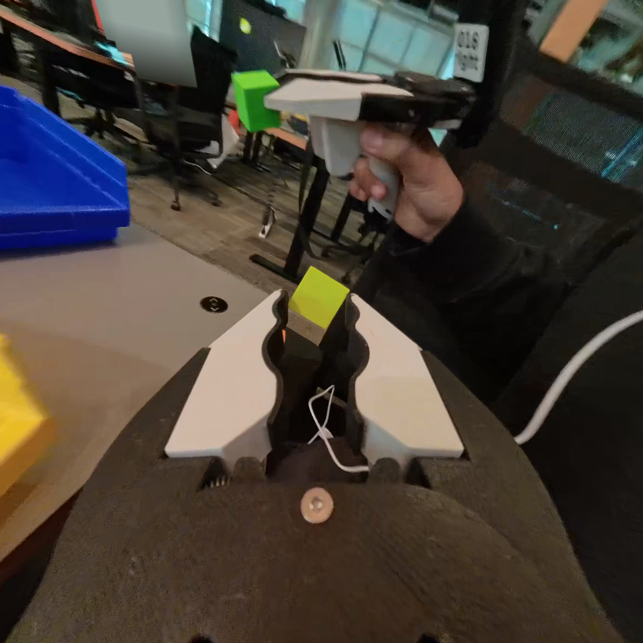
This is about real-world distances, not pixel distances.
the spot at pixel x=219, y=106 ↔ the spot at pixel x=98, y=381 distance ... 240 cm
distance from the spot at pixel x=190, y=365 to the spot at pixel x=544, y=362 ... 27 cm
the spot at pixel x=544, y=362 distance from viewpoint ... 22 cm
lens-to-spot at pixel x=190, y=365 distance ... 9 cm
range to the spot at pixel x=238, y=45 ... 480 cm
